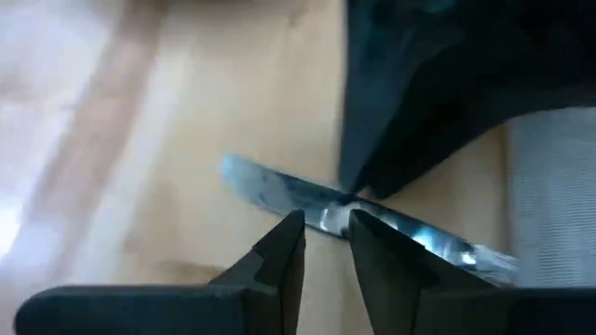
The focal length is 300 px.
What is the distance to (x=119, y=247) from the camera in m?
0.12

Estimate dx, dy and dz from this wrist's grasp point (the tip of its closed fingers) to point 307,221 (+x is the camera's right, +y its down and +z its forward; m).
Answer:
(-0.007, 0.001, 0.013)

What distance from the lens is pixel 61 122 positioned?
14.4 cm

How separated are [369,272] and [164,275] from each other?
8.3 cm

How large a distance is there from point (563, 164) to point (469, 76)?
0.284 feet

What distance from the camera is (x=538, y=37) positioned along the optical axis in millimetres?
83

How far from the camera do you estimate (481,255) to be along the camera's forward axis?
119 millimetres

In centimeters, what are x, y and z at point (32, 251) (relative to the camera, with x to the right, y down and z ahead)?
(-11.1, 3.4, 12.3)

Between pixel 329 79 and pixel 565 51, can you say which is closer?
pixel 565 51

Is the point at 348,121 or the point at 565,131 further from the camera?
the point at 565,131

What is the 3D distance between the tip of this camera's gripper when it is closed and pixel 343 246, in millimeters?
21

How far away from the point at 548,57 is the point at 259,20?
0.13 meters

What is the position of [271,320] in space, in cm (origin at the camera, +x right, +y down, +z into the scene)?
(-0.5, 2.4, 4.9)

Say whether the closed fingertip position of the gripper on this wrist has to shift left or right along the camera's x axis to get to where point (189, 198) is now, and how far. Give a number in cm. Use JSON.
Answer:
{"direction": "left", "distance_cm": 5.9}

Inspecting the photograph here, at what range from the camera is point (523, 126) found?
142 millimetres

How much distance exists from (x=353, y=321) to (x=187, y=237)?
0.07 metres

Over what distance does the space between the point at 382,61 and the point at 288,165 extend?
0.07m

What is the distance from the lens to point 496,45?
8.5cm

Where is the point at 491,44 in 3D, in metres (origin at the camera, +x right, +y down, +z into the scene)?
(0.054, -0.036, 0.085)

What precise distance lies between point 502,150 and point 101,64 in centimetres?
20.4

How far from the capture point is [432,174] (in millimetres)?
135

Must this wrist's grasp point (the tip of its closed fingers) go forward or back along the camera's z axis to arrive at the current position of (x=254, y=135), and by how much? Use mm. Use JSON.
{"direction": "forward", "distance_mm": 33}

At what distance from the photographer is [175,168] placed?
136 mm

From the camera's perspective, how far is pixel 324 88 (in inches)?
5.96
